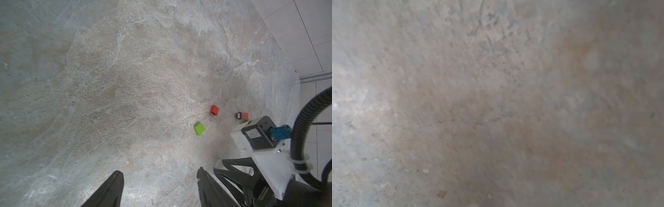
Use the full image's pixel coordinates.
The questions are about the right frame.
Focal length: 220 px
Which is the far one, point <584, 152> or point <454, 25>?
[A] point <584, 152> [B] point <454, 25>
A
Could you check if point <555, 31> is closer to the camera than 10 cm?
[A] No [B] Yes
B
Measure how far point <482, 118> and the desk at <464, 67> are from each other.
1.8 cm
